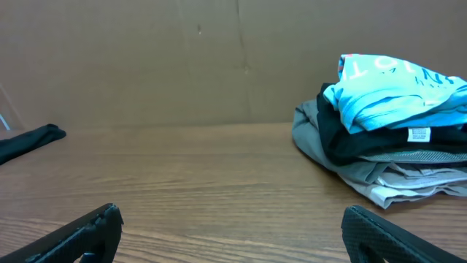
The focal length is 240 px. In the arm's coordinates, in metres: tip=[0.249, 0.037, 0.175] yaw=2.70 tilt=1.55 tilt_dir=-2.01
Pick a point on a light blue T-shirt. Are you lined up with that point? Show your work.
Light blue T-shirt: pixel (398, 87)
Where the gripper would land if it went straight down: below the image
Offset right in the image: about 0.233 m
Offset up in the image: about 0.259 m
Image right, in the arm's axes = (cos(yaw), sin(yaw)) = (cos(2.70), sin(2.70)) = (-0.904, 0.427)
Image up, in the arm's axes = (-sin(yaw), cos(yaw)) = (-0.427, -0.904)
Move = offset right * image right + offset up * image up = 0.233 * (-0.904, 0.427) + 0.259 * (-0.427, -0.904) = (-0.321, -0.135) m
Goal = tip + move = (0.249, 0.037) + (-0.321, -0.135) = (-0.072, -0.098) m
Distance to move = sqrt((-0.321)^2 + (-0.135)^2) = 0.348 m
Lined up (within 0.02 m)? 0.348 >= 0.02, so no
